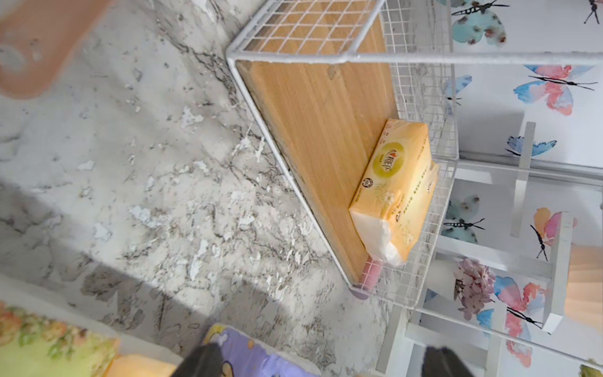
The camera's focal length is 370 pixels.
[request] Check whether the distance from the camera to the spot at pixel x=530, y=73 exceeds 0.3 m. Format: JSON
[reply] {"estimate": true}
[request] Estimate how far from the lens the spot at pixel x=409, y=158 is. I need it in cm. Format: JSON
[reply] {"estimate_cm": 37.1}
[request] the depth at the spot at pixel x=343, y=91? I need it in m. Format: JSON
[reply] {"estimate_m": 0.319}
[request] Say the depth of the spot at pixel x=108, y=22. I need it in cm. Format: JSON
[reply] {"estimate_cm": 16.0}
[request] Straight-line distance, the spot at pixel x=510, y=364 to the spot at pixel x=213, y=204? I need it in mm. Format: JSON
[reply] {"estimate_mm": 675}
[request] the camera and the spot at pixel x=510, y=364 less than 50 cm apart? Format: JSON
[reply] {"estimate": false}
